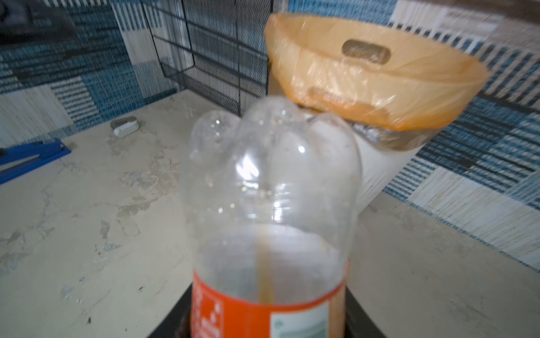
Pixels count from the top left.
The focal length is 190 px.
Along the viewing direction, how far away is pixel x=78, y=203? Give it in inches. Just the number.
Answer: 15.0
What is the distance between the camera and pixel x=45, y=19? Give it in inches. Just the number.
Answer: 17.1
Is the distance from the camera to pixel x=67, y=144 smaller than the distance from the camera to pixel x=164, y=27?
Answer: Yes
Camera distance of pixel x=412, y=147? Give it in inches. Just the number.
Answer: 8.0
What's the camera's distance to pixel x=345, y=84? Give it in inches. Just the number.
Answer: 6.9
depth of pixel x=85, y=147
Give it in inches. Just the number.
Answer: 19.0
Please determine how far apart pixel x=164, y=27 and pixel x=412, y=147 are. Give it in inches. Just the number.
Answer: 30.8
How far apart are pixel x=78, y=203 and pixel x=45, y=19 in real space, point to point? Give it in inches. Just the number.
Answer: 16.0
